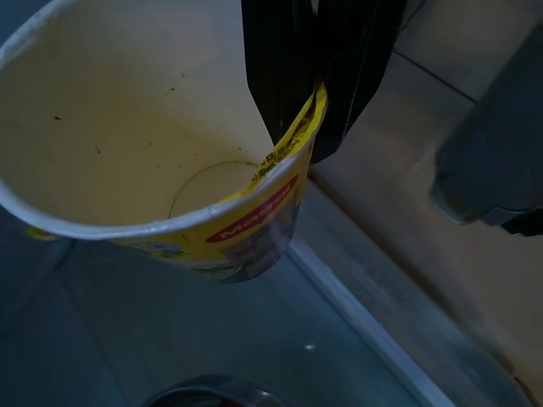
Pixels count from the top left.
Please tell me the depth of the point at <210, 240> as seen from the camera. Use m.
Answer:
approx. 0.067 m
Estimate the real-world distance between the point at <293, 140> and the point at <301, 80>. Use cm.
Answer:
approx. 1.5 cm
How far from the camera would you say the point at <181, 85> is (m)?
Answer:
approx. 0.117 m
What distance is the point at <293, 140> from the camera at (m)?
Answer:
approx. 0.061 m
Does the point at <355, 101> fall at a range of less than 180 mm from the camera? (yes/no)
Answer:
yes
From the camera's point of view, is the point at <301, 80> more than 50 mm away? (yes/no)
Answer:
yes
